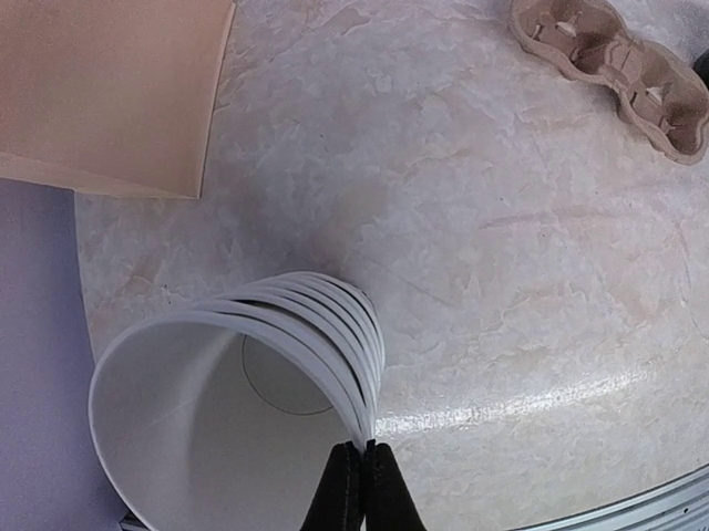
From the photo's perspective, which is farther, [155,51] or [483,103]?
[483,103]

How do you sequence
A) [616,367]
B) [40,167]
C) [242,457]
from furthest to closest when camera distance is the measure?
[616,367] > [40,167] > [242,457]

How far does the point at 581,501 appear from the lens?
0.295 m

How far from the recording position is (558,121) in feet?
0.965

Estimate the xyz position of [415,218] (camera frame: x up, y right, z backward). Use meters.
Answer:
(0.038, 0.049, -0.312)

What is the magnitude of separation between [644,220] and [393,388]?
0.271m

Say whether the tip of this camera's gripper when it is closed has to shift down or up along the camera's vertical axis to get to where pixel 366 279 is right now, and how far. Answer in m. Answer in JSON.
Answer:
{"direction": "up", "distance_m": 0.040}

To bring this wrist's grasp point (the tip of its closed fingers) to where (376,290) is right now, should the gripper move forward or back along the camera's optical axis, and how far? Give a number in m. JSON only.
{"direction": "forward", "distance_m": 0.224}

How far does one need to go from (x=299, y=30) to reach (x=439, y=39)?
13.0 cm

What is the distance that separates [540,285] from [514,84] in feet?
0.577

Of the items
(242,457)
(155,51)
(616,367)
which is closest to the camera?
(242,457)

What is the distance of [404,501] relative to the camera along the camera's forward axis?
2.58 inches

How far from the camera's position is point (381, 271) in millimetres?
317

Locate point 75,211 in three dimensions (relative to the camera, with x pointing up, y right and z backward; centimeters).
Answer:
(6.1, -31.5, -36.0)

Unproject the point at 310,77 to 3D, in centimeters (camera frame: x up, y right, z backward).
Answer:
(16.8, -4.0, -32.2)

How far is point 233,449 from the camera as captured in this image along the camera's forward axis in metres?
0.141

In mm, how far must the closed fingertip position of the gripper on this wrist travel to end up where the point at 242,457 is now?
70

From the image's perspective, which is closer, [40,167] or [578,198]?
[40,167]

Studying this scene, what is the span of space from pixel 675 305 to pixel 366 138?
327mm

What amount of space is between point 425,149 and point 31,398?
0.461m

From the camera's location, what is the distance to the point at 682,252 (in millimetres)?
279

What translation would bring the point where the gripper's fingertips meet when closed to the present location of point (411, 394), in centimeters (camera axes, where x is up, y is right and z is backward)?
(-5.7, 4.6, -22.1)

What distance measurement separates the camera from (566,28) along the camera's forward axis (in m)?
0.286

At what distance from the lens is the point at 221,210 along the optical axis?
334 millimetres

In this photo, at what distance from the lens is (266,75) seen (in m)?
0.327

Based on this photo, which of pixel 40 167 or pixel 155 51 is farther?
pixel 155 51

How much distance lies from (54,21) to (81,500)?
1.540 feet
